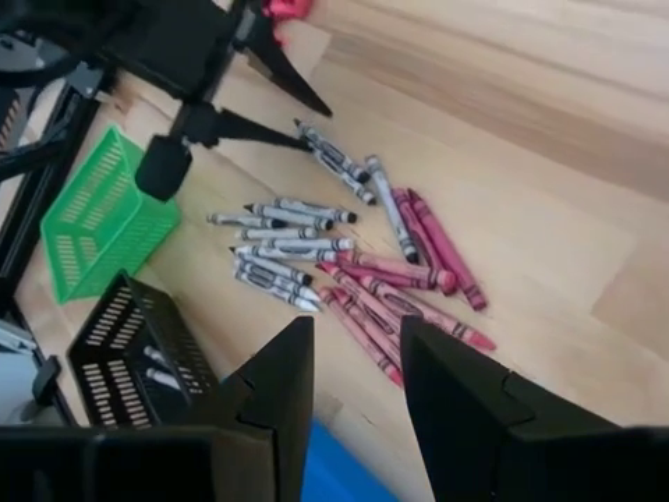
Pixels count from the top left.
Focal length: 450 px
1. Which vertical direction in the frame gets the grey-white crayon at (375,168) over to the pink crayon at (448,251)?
Down
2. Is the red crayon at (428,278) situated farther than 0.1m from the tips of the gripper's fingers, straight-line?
Yes
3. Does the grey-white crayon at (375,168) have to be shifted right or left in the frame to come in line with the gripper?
Left
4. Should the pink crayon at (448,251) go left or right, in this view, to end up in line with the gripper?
Left
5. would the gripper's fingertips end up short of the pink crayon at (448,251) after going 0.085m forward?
Yes
